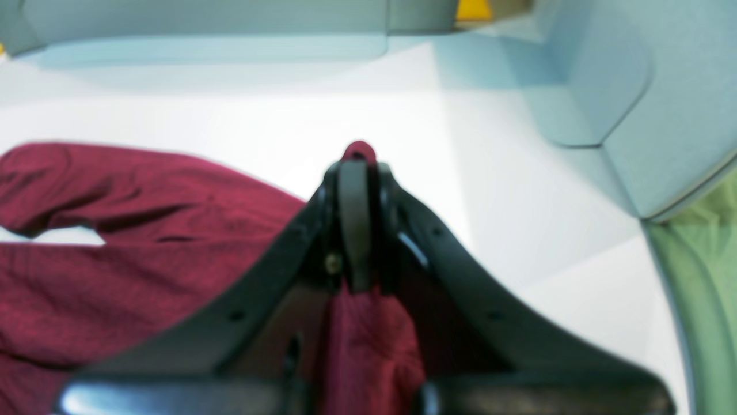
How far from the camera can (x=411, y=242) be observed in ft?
0.274

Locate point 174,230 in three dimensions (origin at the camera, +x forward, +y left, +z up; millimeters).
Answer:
(315, 194, -22)

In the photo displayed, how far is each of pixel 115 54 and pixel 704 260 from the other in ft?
2.484

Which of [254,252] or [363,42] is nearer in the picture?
[254,252]

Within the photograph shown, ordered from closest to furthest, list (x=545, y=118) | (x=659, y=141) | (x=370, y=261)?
1. (x=370, y=261)
2. (x=659, y=141)
3. (x=545, y=118)

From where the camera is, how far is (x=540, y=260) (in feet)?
0.972

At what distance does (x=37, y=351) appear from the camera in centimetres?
25.2

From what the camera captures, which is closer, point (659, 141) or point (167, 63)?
point (659, 141)

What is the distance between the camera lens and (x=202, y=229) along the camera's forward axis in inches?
12.38

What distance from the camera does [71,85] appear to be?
1.401 feet

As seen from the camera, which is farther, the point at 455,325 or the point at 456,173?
the point at 456,173

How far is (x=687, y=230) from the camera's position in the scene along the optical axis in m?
0.297

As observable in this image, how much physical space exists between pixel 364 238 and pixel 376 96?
355 mm

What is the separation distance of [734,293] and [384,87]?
410mm

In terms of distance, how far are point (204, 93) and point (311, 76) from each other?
0.143m

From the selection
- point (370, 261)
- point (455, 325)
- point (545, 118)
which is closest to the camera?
point (455, 325)

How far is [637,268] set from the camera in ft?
0.952

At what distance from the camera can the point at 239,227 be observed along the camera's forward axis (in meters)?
0.316

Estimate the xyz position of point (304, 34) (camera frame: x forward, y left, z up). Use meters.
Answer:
(0.484, 0.099, 0.267)

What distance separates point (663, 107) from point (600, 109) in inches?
3.17

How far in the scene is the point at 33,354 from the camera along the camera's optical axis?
9.87 inches

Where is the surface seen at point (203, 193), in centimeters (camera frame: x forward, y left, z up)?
(33.6, 17.6, 1.5)

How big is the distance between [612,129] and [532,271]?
0.190 m
